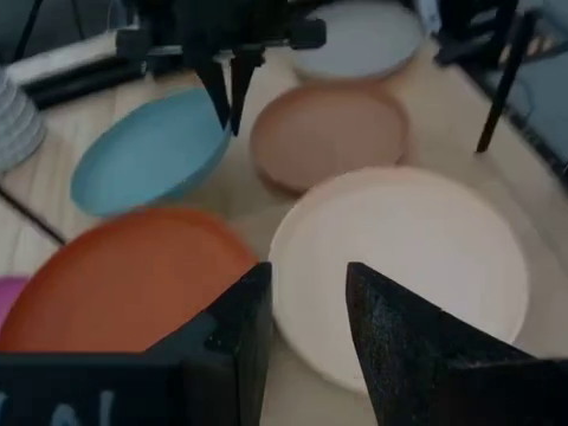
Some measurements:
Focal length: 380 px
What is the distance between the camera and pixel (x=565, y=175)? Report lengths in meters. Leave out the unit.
0.375
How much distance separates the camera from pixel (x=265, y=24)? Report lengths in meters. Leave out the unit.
0.315
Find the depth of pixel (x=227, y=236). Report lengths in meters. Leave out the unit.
0.304
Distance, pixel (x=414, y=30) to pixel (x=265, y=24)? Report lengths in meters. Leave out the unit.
0.343
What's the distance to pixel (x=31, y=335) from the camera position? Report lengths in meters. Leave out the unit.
0.282
